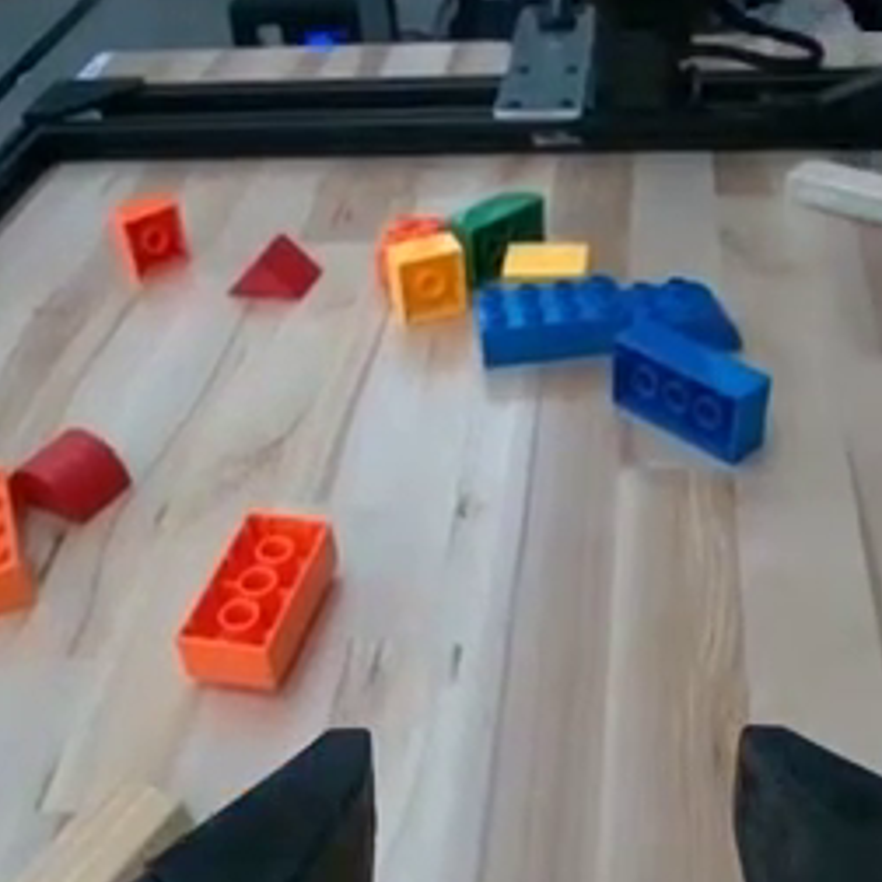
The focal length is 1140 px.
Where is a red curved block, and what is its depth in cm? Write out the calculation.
Location: (68, 484)
Edges: (38, 506), (109, 449)
Span in the image = √((109 − 38)² + (506 − 449)²) = 91 px
Actual span ≈ 3.5 cm
Depth = focal length × actual span ÷ span in the image = 1140 × 3.5 ÷ 91 = 43.8 cm
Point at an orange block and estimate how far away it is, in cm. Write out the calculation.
Location: (264, 596)
Edges: (214, 578), (308, 625)
Span in the image = √((308 − 214)² + (625 − 578)²) = 105 px
Actual span ≈ 3.6 cm
Depth = focal length × actual span ÷ span in the image = 1140 × 3.6 ÷ 105 = 39.1 cm
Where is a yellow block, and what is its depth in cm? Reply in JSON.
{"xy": [544, 260], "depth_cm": 52.6}
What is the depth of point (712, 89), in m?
0.67
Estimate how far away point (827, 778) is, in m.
0.09
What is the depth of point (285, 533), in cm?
39.7
